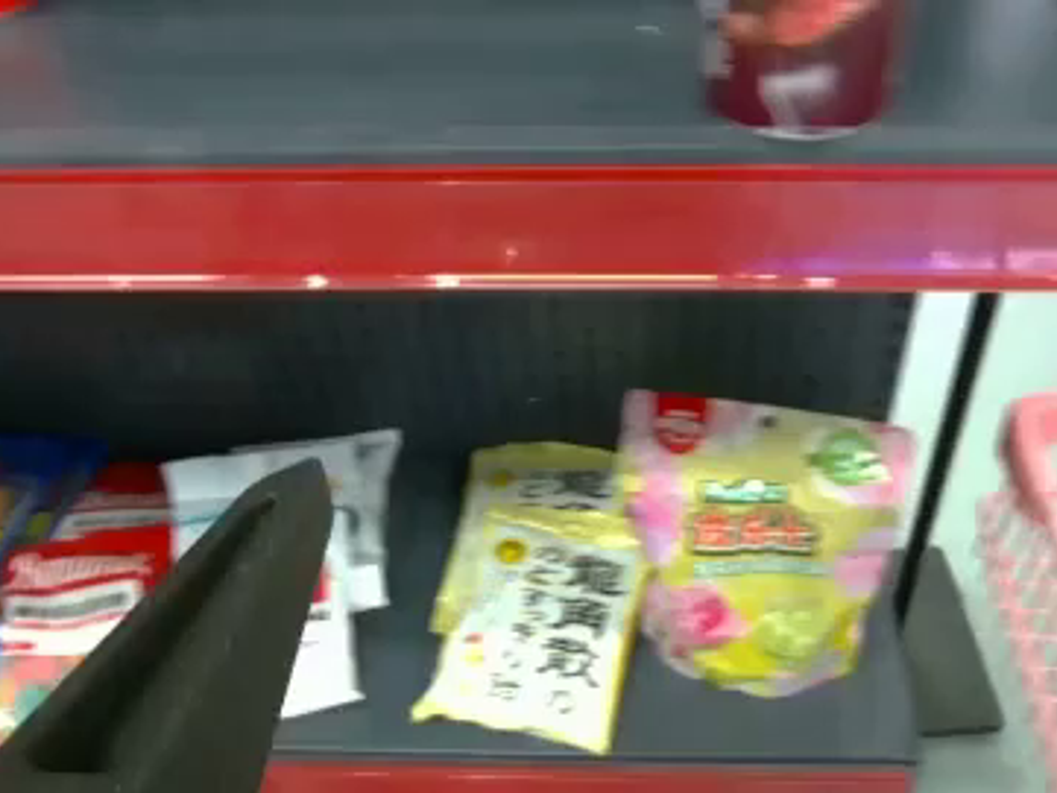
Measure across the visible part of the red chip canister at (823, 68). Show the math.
Real size ~ 5.9 cm
Edges: (707, 68), (891, 68)
Size in the image = 891 - 707 = 184 px
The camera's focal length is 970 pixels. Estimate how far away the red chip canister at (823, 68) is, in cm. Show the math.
Distance from the camera = focal length * real size / size in the image = 970 * 5.9 / 184 = 31.1 cm
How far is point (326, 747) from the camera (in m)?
0.64
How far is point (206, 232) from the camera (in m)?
0.33
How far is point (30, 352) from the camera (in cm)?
75.1
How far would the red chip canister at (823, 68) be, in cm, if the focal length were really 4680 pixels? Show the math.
Distance from the camera = focal length * real size / size in the image = 4680 * 5.9 / 184 = 150.1 cm
